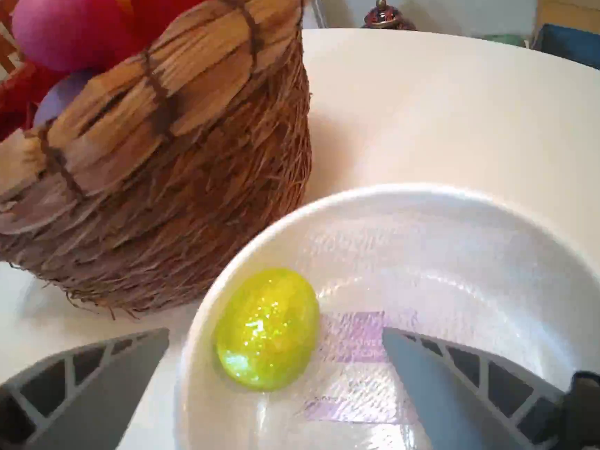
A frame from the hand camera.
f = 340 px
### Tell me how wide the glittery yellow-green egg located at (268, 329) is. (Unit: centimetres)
3.5 centimeters.

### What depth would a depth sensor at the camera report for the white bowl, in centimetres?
10.9 centimeters.

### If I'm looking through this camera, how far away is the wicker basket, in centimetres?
11.7 centimeters.

